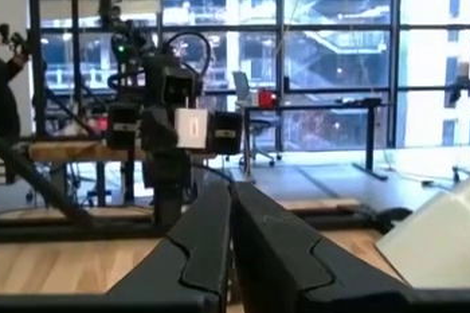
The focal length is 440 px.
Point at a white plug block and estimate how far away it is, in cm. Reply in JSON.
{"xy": [190, 118], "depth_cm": 55.9}
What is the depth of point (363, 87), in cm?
462.0
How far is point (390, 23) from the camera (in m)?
4.546
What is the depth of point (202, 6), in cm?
449.1
